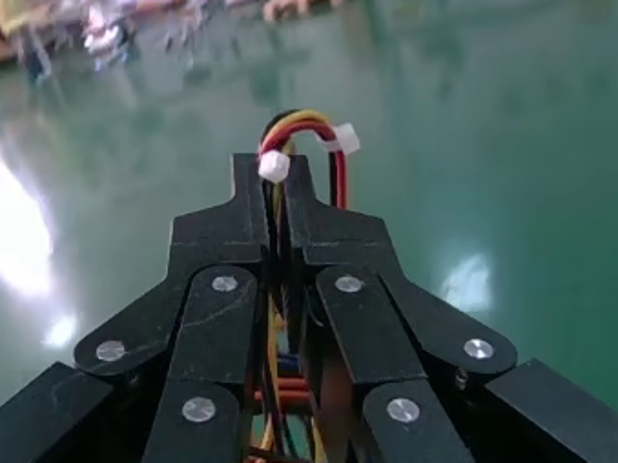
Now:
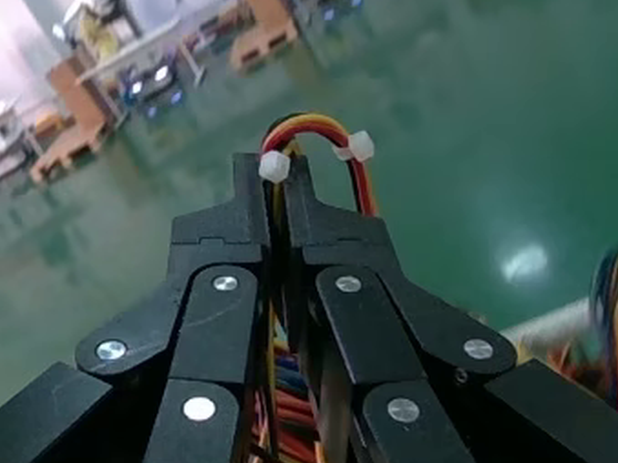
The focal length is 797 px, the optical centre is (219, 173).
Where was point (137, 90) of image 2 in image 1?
out of view
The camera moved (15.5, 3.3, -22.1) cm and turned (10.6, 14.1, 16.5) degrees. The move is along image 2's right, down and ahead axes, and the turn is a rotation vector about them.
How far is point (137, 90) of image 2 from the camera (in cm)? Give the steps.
Match in image 1: out of view, so can't triangulate
Depth ~ 752.2 cm
